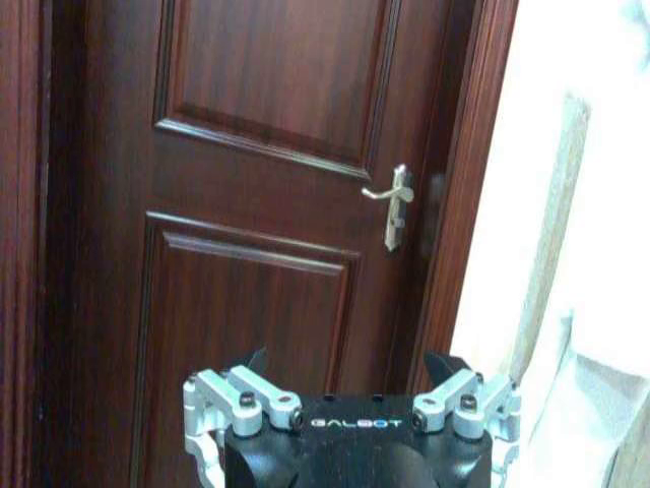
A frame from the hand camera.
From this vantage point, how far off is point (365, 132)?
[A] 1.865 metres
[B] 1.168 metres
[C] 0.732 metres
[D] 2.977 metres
C
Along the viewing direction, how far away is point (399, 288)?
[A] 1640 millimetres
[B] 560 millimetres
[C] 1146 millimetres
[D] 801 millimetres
D
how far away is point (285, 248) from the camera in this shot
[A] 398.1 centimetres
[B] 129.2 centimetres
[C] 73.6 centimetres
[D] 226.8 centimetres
C
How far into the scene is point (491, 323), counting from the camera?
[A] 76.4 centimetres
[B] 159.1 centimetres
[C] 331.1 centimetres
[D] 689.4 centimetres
A
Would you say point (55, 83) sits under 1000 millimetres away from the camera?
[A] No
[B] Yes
B
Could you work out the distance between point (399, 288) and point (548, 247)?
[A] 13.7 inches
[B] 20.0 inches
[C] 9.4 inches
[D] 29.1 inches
A
